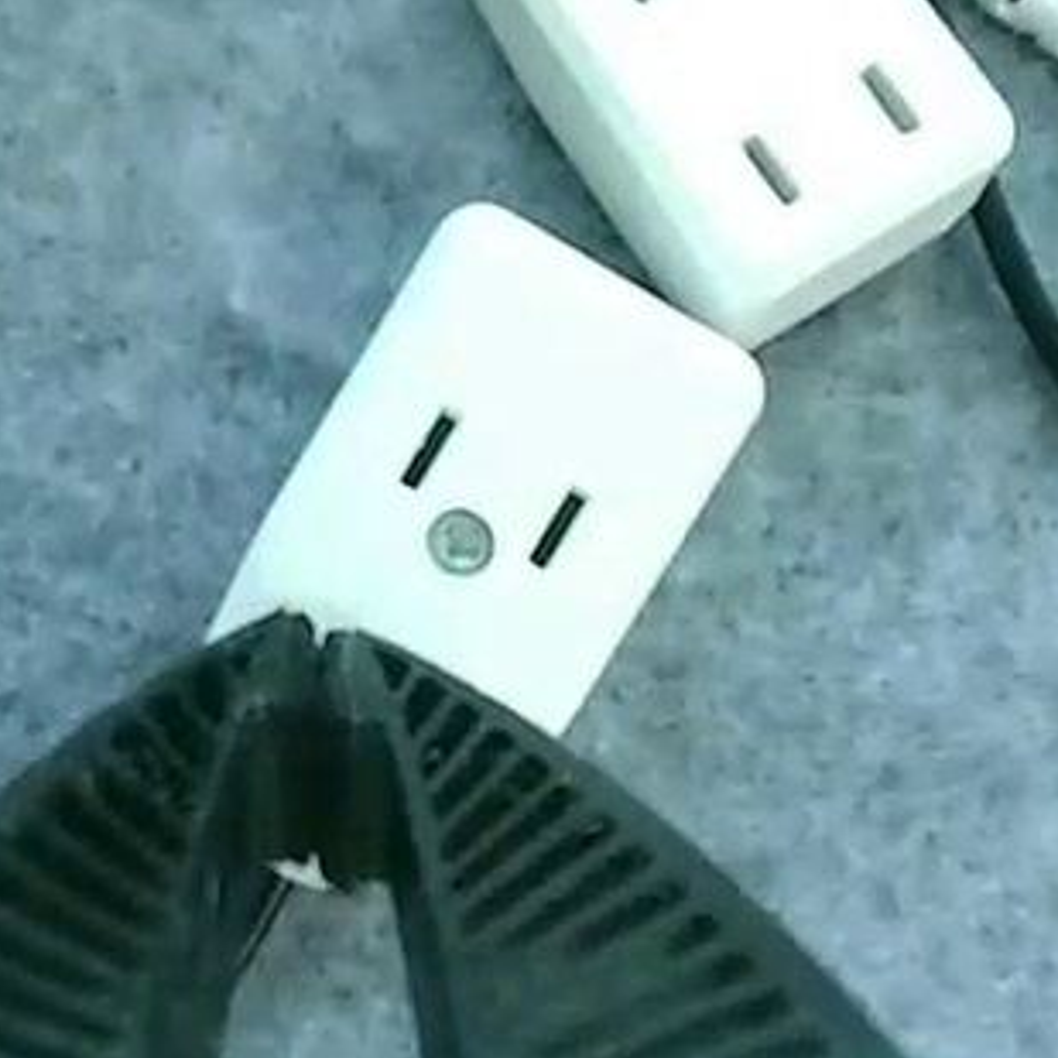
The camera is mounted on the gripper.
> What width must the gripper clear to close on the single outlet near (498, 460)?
About 1.1 inches.
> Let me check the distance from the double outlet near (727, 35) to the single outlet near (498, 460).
About 1.6 inches.
